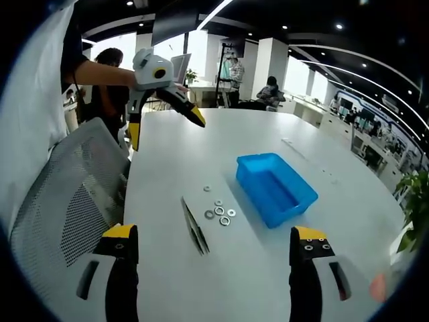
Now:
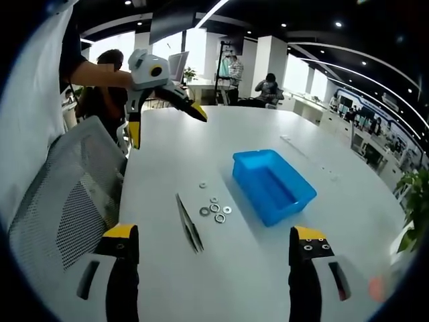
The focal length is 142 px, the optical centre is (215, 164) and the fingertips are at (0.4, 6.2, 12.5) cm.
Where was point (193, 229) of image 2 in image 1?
[199, 232]
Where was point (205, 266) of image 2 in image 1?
[208, 268]
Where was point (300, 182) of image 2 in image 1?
[302, 185]
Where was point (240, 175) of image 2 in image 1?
[244, 178]
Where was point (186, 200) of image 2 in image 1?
[191, 203]
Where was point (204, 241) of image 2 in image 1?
[210, 243]
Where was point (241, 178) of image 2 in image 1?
[245, 181]
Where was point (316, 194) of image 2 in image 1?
[317, 197]
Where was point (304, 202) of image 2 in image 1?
[306, 205]
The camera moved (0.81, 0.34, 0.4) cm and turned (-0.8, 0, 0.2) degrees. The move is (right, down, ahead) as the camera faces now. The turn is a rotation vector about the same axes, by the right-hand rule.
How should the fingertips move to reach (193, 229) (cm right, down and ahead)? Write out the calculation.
In image 1: (199, 232)
Lens distortion: small
With the camera's turn undone = (199, 232) rotated by (0.8, 0, -0.2) degrees = (199, 230)
Shift in x = 199 − 193 = 6 px, too small to triangulate
Depth by eye ≈ 21.2 cm
Right of the camera ≈ -3.6 cm
Down from the camera ≈ 10.5 cm
From the fingertips = (right, down, depth) − fingertips = (-3.6, 10.5, 21.2) − (0.4, 6.2, 12.5) = (-4.0, 4.3, 8.7) cm
Between the fingers? no
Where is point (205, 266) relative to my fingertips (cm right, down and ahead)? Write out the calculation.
In image 1: (208, 268)
Lens distortion: too large to triangulate
Depth by eye ≈ 16.4 cm
Right of the camera ≈ -1.5 cm
Down from the camera ≈ 14.5 cm
From the fingertips = (right, down, depth) − fingertips = (-1.5, 14.5, 16.4) − (0.4, 6.2, 12.5) = (-1.9, 8.3, 3.9) cm
Between the fingers? no
